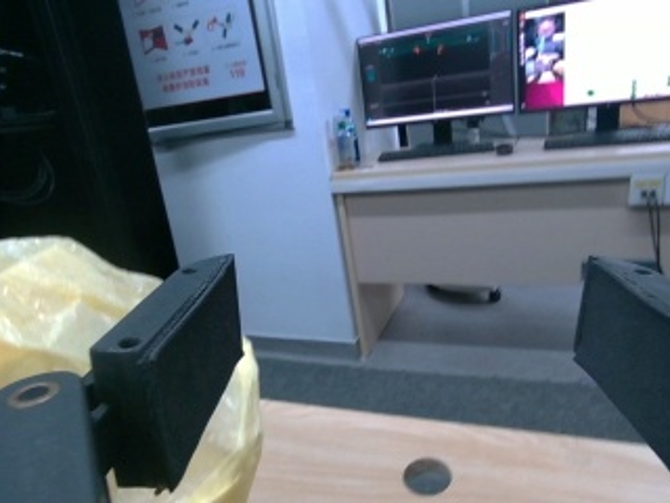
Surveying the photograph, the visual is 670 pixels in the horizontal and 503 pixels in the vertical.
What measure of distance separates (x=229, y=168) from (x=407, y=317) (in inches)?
38.75

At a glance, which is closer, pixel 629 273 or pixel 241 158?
pixel 629 273

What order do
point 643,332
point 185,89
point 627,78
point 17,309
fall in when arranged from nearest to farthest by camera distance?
point 643,332, point 17,309, point 627,78, point 185,89

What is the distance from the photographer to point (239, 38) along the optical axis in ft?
4.89

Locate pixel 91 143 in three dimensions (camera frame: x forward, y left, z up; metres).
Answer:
(1.465, 0.755, 0.336)

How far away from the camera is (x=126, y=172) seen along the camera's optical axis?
1.53m

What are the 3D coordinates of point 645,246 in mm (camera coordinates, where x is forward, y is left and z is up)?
(1241, -900, 15)

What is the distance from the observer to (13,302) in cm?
17.9

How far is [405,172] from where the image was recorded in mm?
1472

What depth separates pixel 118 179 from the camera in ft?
5.06

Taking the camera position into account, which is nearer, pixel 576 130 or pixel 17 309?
pixel 17 309

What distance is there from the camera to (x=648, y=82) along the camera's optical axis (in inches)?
53.90

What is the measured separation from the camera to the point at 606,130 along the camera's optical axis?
151.5cm

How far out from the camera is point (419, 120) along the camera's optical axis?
1.77 metres

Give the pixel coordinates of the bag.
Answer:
(30,323)

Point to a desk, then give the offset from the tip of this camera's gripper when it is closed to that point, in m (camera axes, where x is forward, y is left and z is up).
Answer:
(574,221), offset (1.187, -0.698, 0.099)

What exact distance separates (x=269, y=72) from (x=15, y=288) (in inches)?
56.82

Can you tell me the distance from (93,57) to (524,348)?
173.1cm

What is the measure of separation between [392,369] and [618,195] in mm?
947
